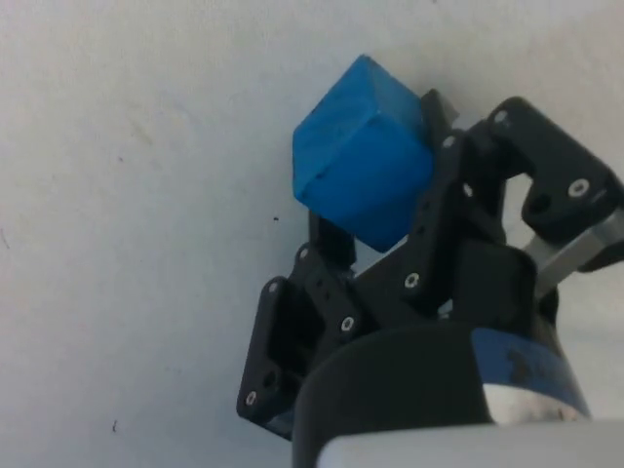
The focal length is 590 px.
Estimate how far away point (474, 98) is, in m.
0.26
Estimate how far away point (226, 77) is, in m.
0.25
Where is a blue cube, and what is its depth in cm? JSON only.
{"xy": [362, 155], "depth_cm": 22.0}
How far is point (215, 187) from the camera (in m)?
0.29
